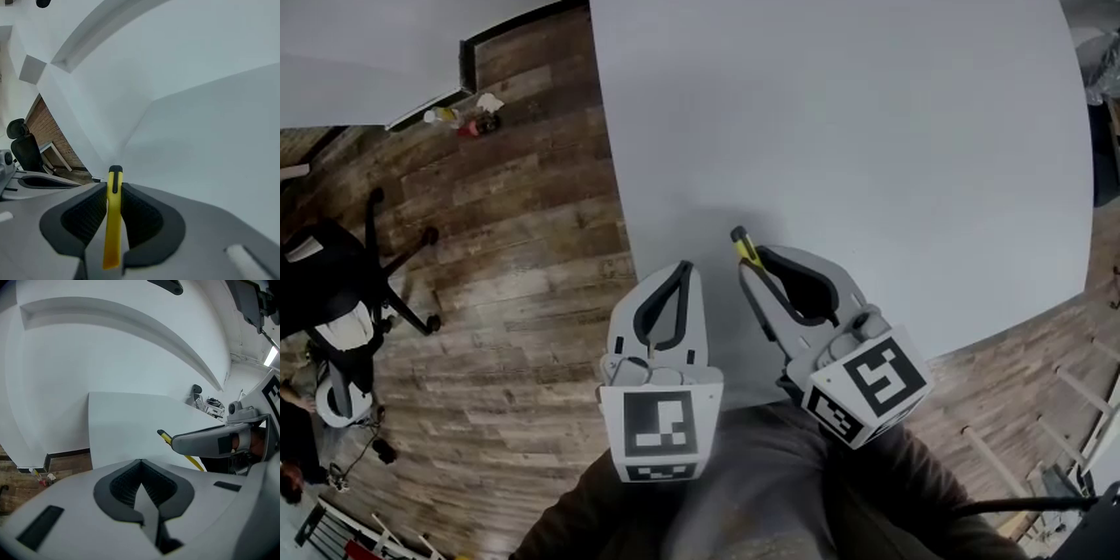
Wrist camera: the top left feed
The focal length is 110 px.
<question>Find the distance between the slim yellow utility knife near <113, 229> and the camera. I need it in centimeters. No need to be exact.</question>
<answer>approximately 9 cm</answer>
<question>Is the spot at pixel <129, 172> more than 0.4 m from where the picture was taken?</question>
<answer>no</answer>
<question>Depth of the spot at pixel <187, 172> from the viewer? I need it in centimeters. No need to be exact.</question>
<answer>approximately 18 cm</answer>
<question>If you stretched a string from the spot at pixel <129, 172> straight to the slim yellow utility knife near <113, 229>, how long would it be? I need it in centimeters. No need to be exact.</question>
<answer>approximately 15 cm</answer>
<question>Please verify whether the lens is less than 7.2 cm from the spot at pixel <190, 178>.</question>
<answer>no</answer>
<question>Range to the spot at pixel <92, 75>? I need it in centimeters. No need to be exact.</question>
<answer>approximately 75 cm</answer>
